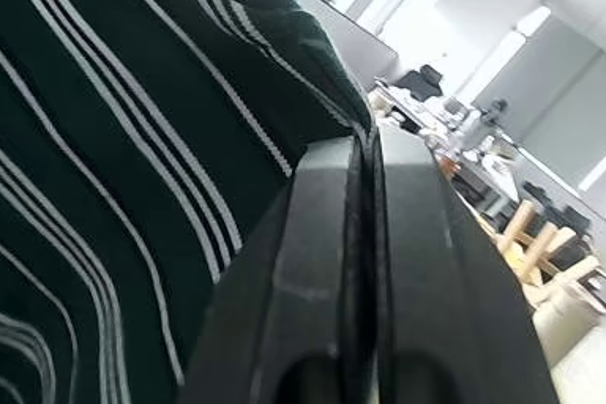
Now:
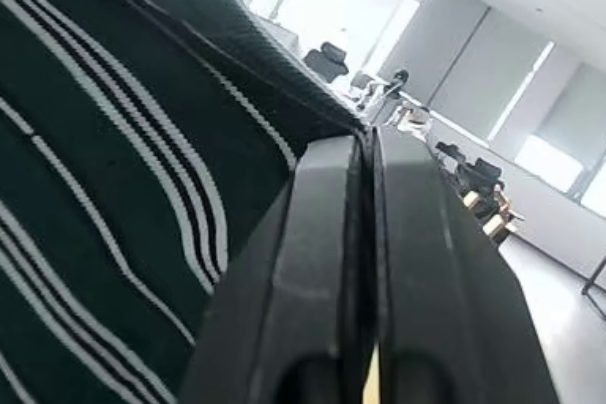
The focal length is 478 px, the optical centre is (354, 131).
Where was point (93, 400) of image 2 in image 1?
hidden
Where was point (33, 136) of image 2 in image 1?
moved
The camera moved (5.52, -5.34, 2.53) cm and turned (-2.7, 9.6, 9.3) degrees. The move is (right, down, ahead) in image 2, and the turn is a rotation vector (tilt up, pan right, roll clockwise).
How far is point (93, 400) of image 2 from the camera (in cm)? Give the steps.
Match in image 1: hidden, so can't triangulate
Estimated depth ~ 15.1 cm
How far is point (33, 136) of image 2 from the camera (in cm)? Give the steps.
Match in image 1: it moved, so can't triangulate
Estimated depth ~ 14.0 cm
